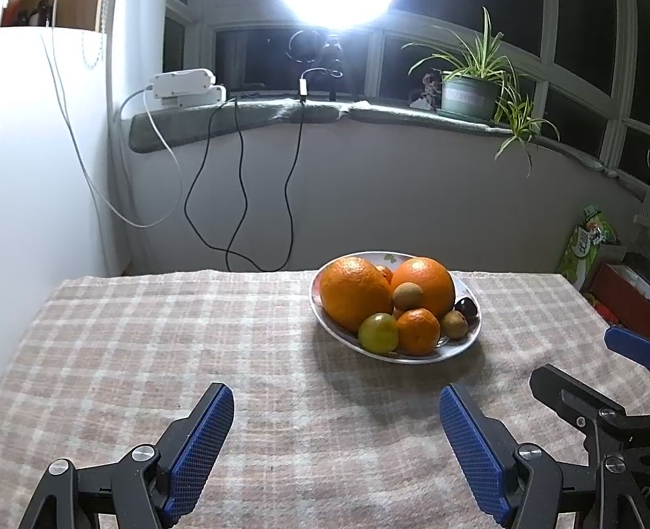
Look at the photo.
Is it the case that the checked tablecloth located at <158, 350> lies farther from the camera than the spot at <457, 175>?
=> no
Camera distance of the small mandarin located at <418, 330>?
=> 25.4cm
What's the range from the camera to the white floral plate located at <469, 337>?
=> 27.5cm
The green-yellow citrus located at <378, 333> or the spot at <184, 241>: which one is nearer the camera?
=> the green-yellow citrus located at <378, 333>
Tell me: the spot at <426, 396> or the spot at <361, 89>, which is nearer the camera?
=> the spot at <426, 396>
Depth reading at the spot at <350, 38>?
=> 112.0cm
Depth-wise, the spot at <373, 25> or the spot at <109, 262>: which comes first?
=> the spot at <109, 262>
Using depth, how far is the small mandarin located at <418, 330> from the white floral plate located at <469, 337>?
=> 6.3cm
